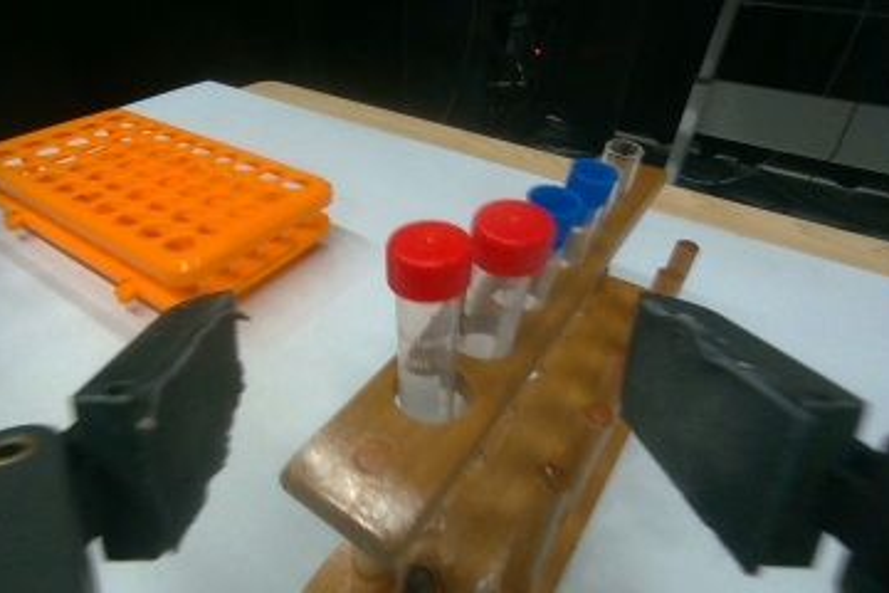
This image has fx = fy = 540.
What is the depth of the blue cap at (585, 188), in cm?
18.0
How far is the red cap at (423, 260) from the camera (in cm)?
10.9
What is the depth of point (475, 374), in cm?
15.7
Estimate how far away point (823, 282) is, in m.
0.333
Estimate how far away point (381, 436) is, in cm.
14.1
